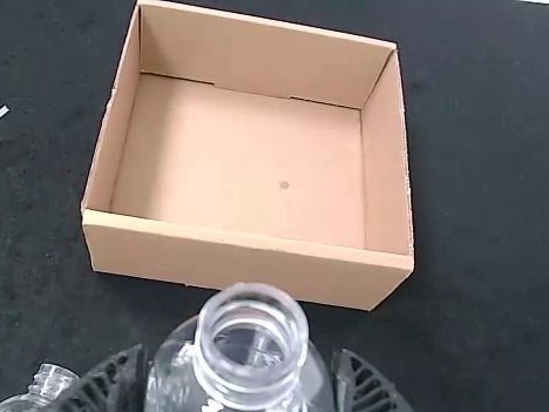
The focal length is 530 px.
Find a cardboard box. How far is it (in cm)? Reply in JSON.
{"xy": [250, 163], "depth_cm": 31.3}
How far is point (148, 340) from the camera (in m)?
0.266
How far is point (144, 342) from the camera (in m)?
0.266
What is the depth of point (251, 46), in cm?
30.5
